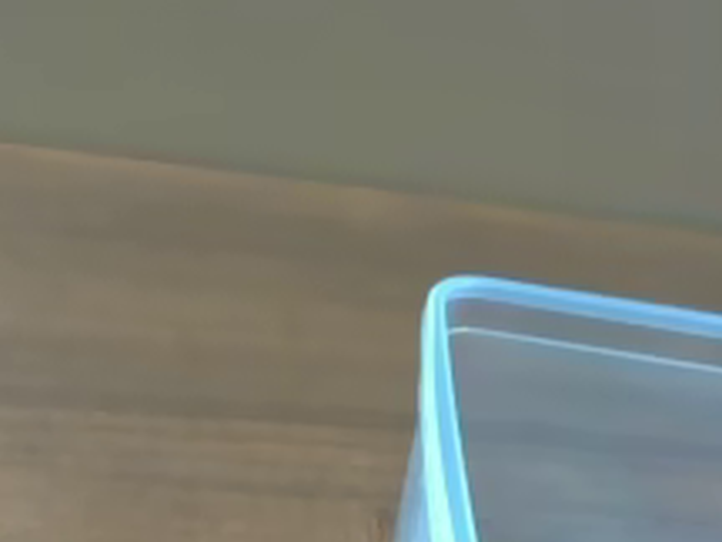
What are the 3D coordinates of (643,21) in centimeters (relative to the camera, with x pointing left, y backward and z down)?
(-14.6, -60.9, -13.0)

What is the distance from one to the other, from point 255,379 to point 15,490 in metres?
0.12

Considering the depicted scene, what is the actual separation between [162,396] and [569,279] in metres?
0.25

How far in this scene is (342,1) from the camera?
22.95 inches

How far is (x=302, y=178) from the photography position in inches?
24.64

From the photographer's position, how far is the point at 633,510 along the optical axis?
14.30 inches

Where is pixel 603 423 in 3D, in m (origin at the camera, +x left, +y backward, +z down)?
(-0.074, -0.345, 0.048)

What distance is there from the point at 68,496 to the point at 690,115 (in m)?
0.43

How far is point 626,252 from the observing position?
0.62m

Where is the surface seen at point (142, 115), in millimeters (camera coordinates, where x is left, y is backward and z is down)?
(122, -600, -85)

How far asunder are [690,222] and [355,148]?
0.21 meters

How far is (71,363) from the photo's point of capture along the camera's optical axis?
1.387 feet

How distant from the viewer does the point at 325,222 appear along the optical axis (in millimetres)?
578

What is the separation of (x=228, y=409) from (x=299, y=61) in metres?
0.24

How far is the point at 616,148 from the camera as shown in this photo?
644mm

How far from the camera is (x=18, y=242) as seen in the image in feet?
1.63

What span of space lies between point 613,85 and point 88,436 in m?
0.37

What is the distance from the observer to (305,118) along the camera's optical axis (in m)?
0.61
